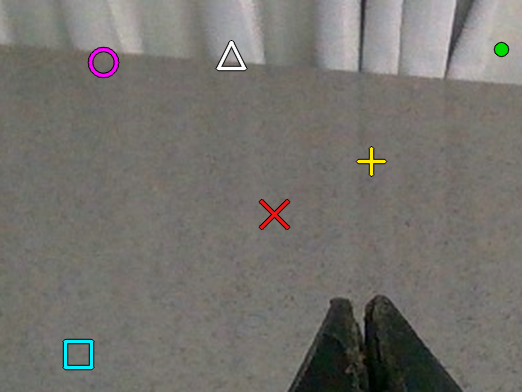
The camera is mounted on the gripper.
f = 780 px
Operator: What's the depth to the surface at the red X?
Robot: 506 mm
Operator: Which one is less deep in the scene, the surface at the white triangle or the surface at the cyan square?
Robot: the surface at the cyan square
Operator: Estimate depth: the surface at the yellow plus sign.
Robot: 547 mm
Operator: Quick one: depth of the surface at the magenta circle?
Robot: 699 mm
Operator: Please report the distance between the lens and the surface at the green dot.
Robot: 619 mm
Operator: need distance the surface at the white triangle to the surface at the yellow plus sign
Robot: 202 mm
